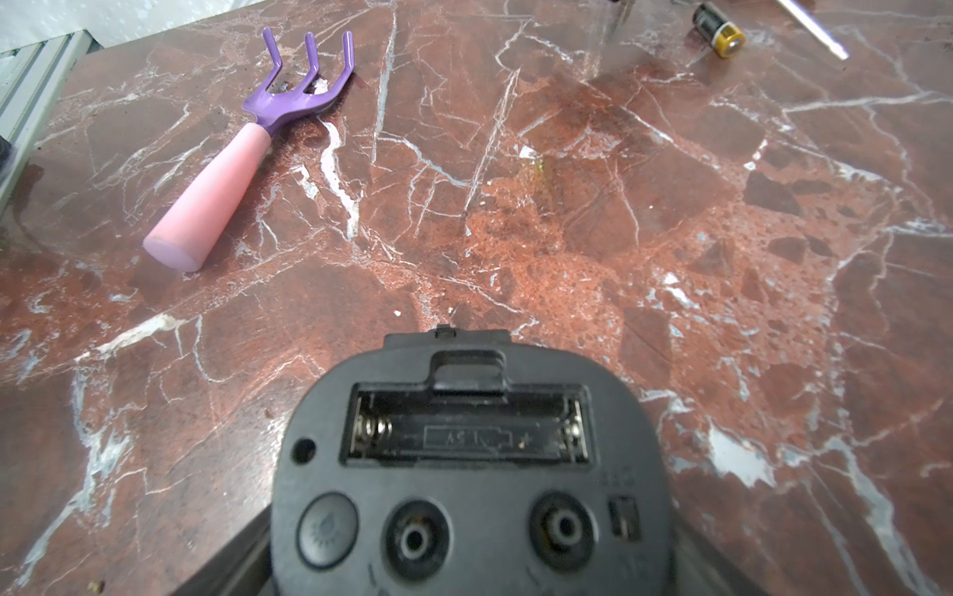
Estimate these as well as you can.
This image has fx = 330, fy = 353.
how far do my fingers have to go to hit the battery at 719,32, each way
(Unit: centimeters) Round it. Answer in a sentence.
Answer: The hand-frame displacement from the fingertips to the battery at 719,32 is 17 cm right, 14 cm up and 22 cm forward.
Relative to the claw's center line in the wrist camera, how far up or down is the pink handle at 180,241? (Unit: centimeters) Round it. Answer in a sentence.
Answer: In the eye-in-hand camera, the up/down gap between the gripper's aim and the pink handle at 180,241 is 4 cm up.
Along the line the hand is pointing, how far ahead of the fingertips does the pink handle at 180,241 lie? (Unit: centimeters) Round it. Answer in a sentence.
Answer: Only counting the approach direction, the pink handle at 180,241 is forward of the fingertip plane by 10 cm.
Looking down from my wrist, is the pink handle at 180,241 off to my left? Reply YES or NO.
Answer: YES
